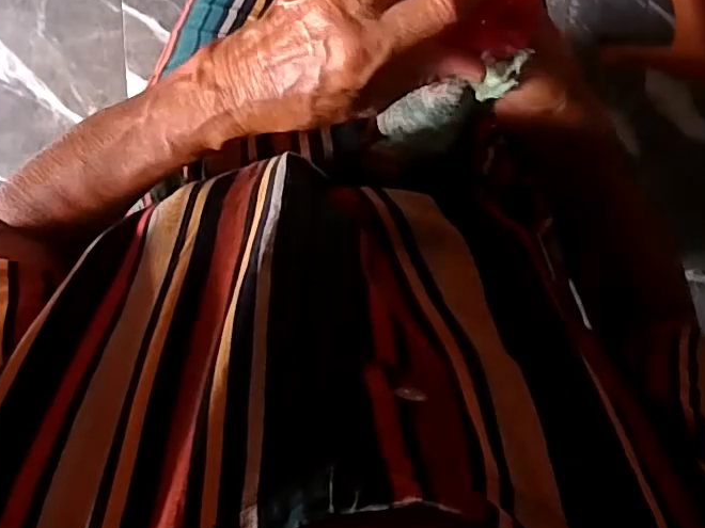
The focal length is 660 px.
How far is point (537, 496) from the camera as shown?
206mm

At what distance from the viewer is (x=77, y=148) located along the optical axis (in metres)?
0.32

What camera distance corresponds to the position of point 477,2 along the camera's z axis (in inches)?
9.79

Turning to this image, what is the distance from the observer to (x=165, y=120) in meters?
0.31

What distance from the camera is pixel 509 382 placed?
0.25 m

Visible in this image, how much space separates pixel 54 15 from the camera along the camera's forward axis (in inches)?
34.15

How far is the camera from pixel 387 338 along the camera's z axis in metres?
0.25

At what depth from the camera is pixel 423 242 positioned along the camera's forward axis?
310mm
